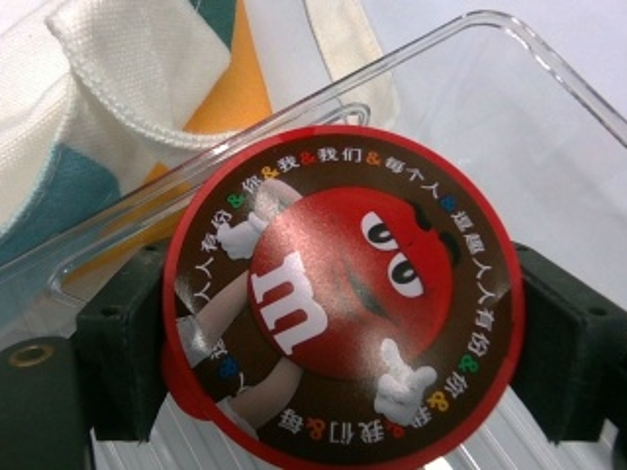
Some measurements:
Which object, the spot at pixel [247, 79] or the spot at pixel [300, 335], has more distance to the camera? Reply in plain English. Of the spot at pixel [247, 79] and the spot at pixel [300, 335], the one farther from the camera is the spot at pixel [247, 79].
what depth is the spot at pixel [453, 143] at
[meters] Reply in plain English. The distance between the lens and the spot at pixel [453, 143] is 0.177 metres.
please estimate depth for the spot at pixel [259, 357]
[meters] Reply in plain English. The depth at the spot at pixel [259, 357] is 0.074 metres.
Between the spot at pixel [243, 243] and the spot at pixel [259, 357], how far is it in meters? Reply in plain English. Taking depth into account, the spot at pixel [259, 357] and the spot at pixel [243, 243] are 0.021 metres apart.
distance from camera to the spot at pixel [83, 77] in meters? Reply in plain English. The estimated depth of the spot at pixel [83, 77] from the camera is 0.074 metres.
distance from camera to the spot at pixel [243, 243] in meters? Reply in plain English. Along the camera's viewing axis, the spot at pixel [243, 243] is 0.080 metres out.
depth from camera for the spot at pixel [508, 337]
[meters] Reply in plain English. Relative to the camera, the spot at pixel [508, 337] sits at a depth of 0.078 metres.
